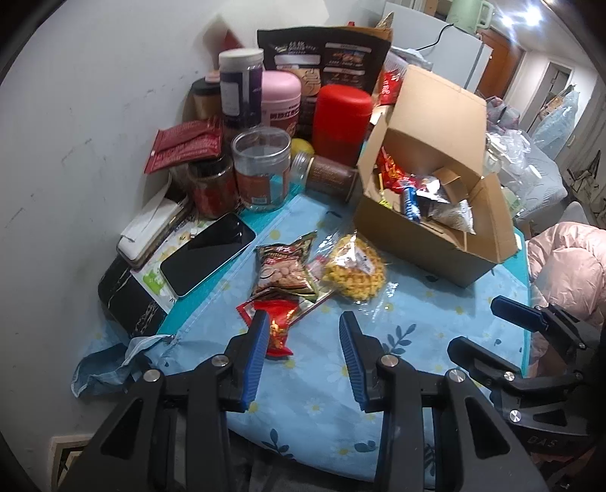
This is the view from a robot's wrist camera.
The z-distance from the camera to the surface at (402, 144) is 0.407 metres.
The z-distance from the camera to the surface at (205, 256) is 0.308 metres.
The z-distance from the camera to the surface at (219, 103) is 0.286 metres.
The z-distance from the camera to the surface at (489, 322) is 0.299 metres.
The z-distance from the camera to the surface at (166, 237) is 0.322 metres.
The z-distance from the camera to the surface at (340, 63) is 0.323 metres.
